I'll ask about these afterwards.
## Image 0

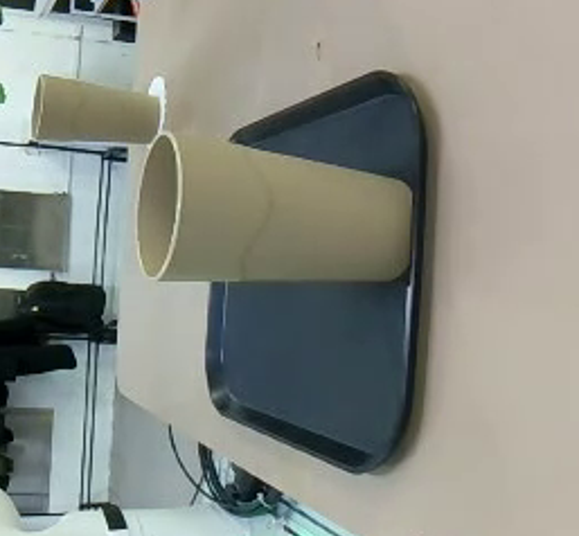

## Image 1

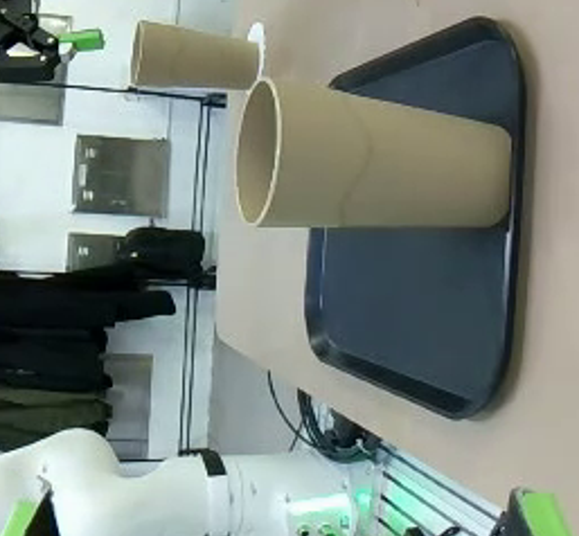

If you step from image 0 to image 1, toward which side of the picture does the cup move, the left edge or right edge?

right edge

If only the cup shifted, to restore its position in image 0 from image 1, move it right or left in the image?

left

